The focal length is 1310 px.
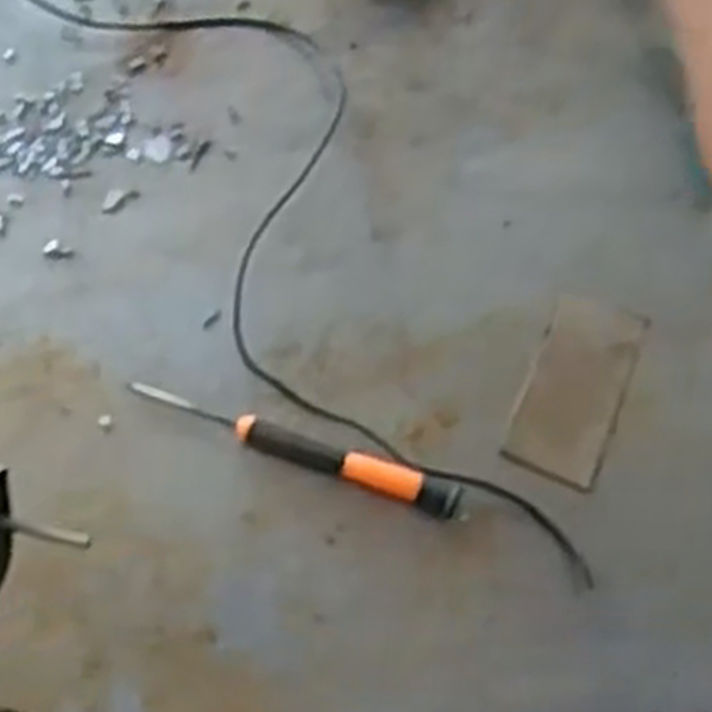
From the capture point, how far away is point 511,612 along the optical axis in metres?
0.54

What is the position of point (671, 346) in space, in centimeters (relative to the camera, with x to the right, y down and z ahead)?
(13.4, -0.4, 57.1)

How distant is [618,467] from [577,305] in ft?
0.23

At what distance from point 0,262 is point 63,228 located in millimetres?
32

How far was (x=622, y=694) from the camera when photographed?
541 mm

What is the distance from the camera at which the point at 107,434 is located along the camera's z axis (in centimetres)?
54.6

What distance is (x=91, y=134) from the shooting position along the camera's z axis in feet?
1.92

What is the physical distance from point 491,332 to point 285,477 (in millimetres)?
110

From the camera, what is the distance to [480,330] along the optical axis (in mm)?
571

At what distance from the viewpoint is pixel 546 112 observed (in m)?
0.60

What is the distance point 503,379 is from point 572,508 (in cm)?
6.1

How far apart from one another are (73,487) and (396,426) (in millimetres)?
138

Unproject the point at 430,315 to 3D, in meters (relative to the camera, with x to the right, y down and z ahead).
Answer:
(0.032, -0.017, 0.573)

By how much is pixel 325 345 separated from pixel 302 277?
3.2 cm

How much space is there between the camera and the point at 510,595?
54.1cm

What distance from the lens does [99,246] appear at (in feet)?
1.88

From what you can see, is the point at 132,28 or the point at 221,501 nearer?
the point at 221,501

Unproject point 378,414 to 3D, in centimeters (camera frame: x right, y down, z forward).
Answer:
(0.9, 2.5, 55.8)

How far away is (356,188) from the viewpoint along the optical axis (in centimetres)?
58.5

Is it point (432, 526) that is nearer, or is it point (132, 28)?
point (432, 526)
